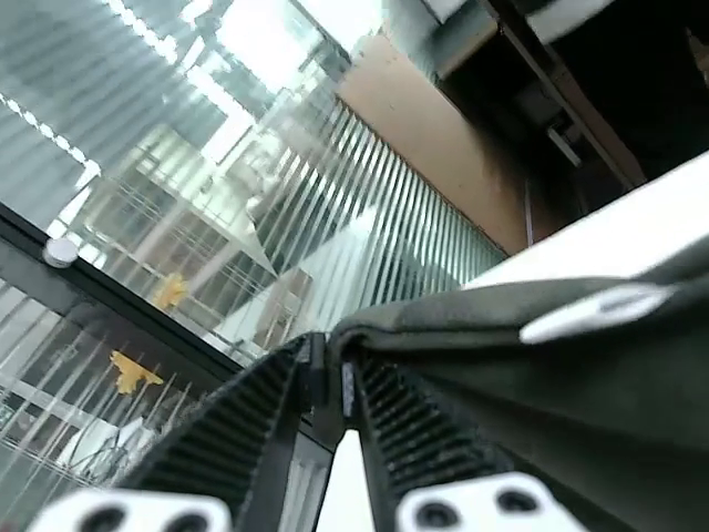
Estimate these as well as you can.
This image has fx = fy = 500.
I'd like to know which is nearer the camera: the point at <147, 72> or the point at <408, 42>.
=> The point at <147, 72>
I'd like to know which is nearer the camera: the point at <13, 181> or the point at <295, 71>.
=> The point at <13, 181>
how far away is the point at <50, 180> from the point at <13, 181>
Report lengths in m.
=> 0.054m
